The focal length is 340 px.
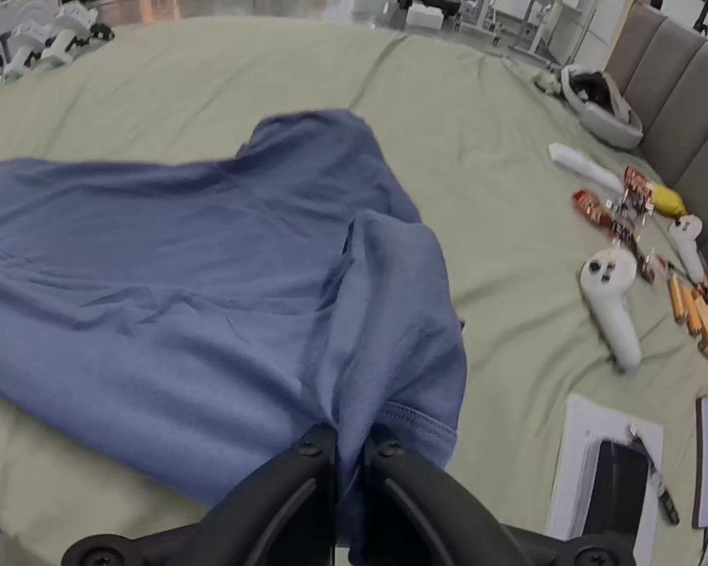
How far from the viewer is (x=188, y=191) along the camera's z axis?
0.306m

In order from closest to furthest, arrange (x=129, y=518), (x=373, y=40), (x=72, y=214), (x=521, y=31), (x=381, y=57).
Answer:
1. (x=129, y=518)
2. (x=72, y=214)
3. (x=381, y=57)
4. (x=373, y=40)
5. (x=521, y=31)

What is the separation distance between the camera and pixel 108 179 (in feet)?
0.981

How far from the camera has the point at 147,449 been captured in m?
0.153

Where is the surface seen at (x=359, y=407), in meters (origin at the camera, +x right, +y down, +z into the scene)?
(0.002, 0.042, 0.110)

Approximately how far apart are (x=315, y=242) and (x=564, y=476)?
28.5cm

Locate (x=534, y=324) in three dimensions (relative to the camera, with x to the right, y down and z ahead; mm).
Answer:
(167, 38, 283)

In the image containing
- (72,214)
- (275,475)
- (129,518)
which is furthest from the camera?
(72,214)

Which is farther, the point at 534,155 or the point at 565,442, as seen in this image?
the point at 534,155

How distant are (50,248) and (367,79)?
0.530 m

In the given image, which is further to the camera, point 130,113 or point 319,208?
point 130,113

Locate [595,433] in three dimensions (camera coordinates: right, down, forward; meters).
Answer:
(0.211, 0.129, 0.227)

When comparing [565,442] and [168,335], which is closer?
[168,335]

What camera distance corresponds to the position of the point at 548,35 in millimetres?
2796

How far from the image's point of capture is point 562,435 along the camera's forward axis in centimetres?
22.5

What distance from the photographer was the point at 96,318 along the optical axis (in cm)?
20.4

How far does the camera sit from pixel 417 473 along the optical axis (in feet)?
0.249

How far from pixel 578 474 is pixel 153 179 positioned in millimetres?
478

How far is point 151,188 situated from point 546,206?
46.2cm

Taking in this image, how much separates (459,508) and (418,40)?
0.965 meters

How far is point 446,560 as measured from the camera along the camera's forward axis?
0.162 feet

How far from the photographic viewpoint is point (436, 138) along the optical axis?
0.430 metres

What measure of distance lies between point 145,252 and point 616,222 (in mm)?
574
